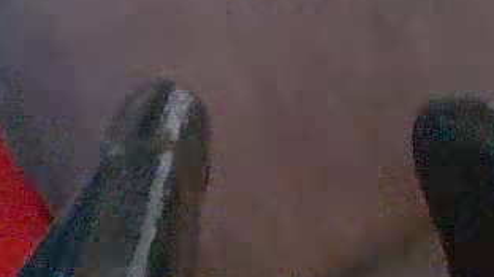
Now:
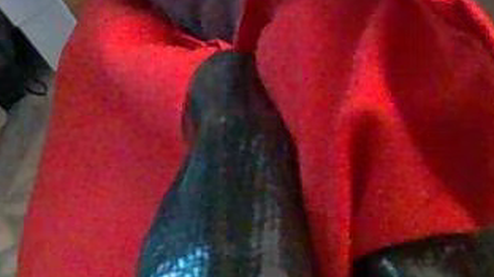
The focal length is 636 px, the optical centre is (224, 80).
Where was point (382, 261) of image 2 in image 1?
on the gripper
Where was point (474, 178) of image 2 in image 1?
on the gripper
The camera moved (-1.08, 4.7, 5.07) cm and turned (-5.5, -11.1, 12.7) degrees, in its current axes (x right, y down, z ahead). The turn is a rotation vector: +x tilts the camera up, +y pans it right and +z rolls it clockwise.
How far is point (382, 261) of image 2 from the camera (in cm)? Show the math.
Same point in image 1: it moves with the camera, so can't triangulate
Depth by eye ≈ 5.7 cm
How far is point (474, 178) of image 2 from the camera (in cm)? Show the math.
Same point in image 1: it moves with the camera, so can't triangulate
Depth by eye ≈ 6.0 cm
